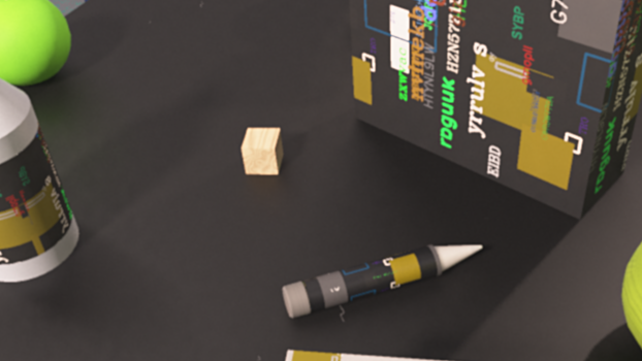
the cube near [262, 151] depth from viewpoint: 0.52 m.
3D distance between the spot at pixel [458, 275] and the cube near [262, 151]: 0.16 m.
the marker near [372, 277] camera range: 0.43 m.
